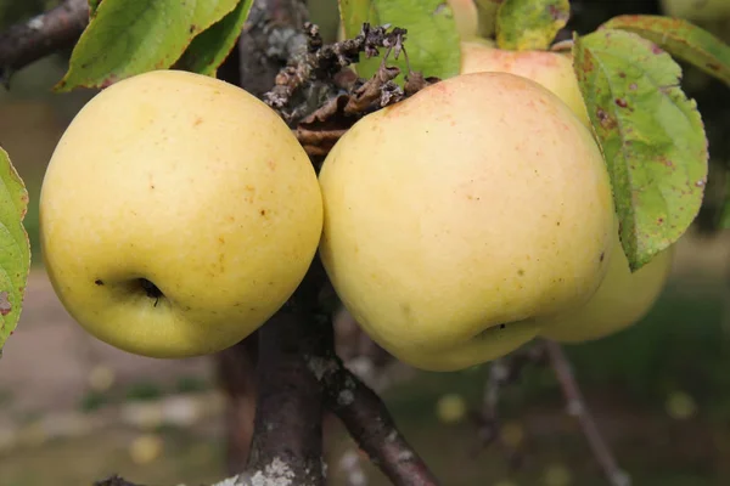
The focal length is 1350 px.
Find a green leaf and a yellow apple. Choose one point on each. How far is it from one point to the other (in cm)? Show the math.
Green leaf: at (644, 139), depth ≈ 33.6 cm
Yellow apple: at (465, 219), depth ≈ 30.9 cm
Gap across the image ≈ 5.1 cm
Depth gap = 33.6 - 30.9 = 2.7 cm
Total distance = √(gap across the image² + depth gap²) = √(5.1² + 2.7²) = 5.8 cm
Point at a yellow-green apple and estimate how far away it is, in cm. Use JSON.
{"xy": [619, 278], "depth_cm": 38.4}
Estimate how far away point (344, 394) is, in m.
0.36
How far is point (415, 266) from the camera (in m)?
0.31
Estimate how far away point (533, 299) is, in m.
0.32
